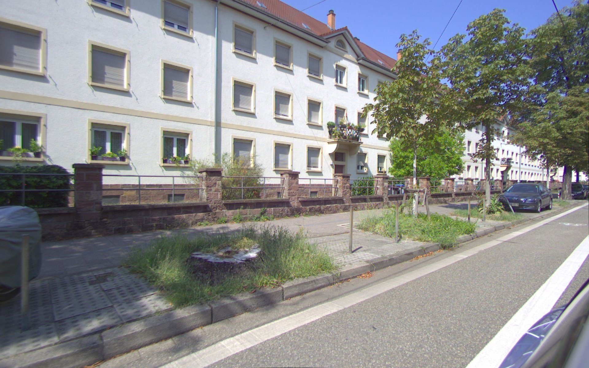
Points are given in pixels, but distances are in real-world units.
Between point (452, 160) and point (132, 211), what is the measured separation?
23415 millimetres

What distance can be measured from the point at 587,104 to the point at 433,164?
10983mm

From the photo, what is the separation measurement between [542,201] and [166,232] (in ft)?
59.1

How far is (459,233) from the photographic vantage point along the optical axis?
7460 millimetres

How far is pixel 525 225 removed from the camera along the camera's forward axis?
10.6 metres

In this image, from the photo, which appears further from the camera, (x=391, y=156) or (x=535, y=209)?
(x=391, y=156)

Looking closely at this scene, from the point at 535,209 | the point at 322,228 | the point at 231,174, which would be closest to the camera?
the point at 322,228

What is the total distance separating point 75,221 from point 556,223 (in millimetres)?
15007

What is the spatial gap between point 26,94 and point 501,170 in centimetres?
5463

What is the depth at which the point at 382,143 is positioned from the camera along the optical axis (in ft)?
82.7

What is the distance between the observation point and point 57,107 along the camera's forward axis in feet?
37.0

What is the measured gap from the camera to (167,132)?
14049mm

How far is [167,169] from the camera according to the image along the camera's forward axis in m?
13.9

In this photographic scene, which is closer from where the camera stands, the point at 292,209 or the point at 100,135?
the point at 292,209

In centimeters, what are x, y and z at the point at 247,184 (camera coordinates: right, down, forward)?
(-142, 14, 995)

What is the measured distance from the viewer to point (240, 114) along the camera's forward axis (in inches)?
645

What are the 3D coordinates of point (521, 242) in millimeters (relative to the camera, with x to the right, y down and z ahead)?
(5853, 1498, 7710)

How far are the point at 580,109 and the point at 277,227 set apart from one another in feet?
92.8

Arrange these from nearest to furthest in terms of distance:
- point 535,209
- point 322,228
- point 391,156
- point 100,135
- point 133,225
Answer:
point 133,225 → point 322,228 → point 100,135 → point 535,209 → point 391,156

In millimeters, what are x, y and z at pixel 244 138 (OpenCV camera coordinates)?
(-2556, -2200, 16684)

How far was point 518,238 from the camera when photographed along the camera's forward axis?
26.8 ft

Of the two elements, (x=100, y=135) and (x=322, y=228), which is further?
(x=100, y=135)

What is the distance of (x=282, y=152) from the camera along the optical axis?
18502mm
